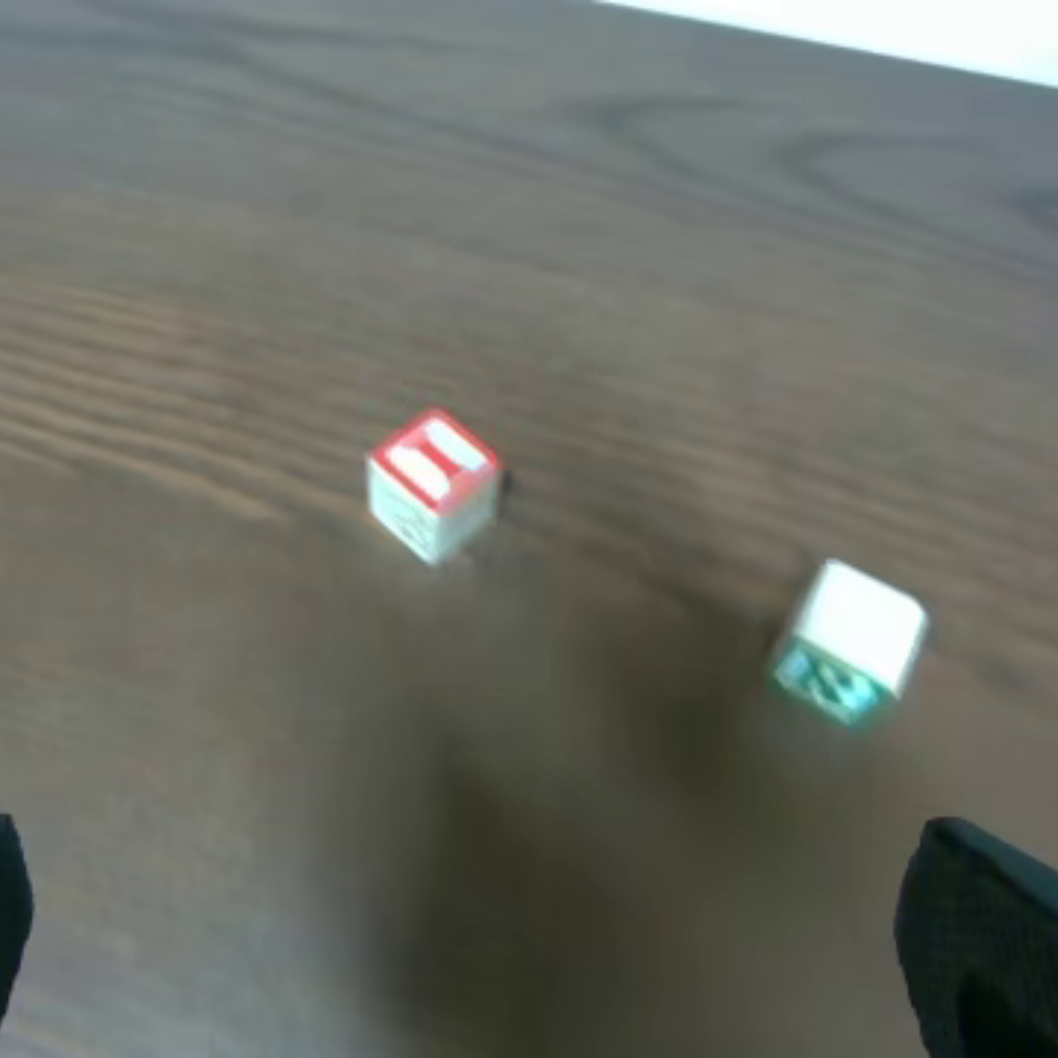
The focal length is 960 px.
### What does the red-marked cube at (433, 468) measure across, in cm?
roughly 4.0 centimeters

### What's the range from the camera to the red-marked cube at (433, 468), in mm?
roughly 288 millimeters

